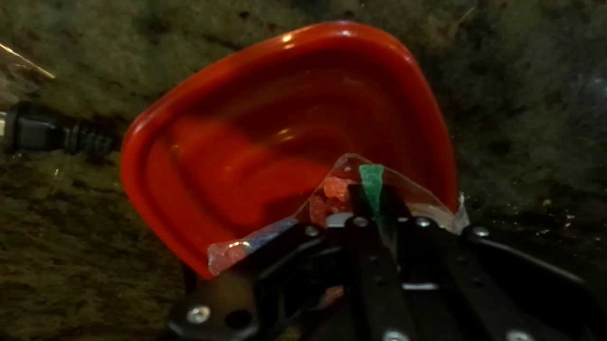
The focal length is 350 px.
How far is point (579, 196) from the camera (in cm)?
21.0
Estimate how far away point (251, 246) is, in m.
0.17
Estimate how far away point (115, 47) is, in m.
0.14
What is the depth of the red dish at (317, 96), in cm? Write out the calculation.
Real size ≈ 14.9 cm
Opposite edges: (125, 188), (436, 103)
Apparent size = √((436 − 125)² + (188 − 103)²) = 322 px
Depth = focal length × real size / apparent size = 350 × 14.9 / 322 = 16.2 cm
